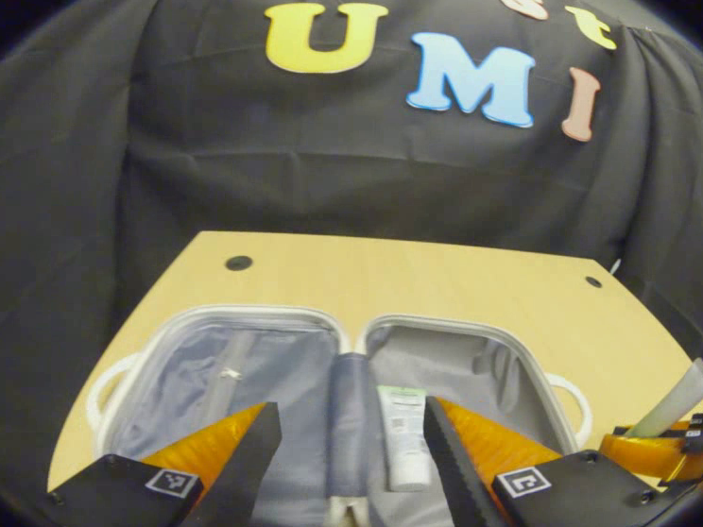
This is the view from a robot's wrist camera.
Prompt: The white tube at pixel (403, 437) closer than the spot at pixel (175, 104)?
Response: Yes.

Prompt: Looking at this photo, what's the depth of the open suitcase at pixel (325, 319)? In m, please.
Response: 0.386 m.

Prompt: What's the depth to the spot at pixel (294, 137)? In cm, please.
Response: 85.5 cm.

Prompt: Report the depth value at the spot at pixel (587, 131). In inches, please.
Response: 30.1 in.

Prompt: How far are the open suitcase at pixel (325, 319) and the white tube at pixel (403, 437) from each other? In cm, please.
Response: 19.5 cm.

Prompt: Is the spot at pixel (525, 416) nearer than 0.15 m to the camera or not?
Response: No.

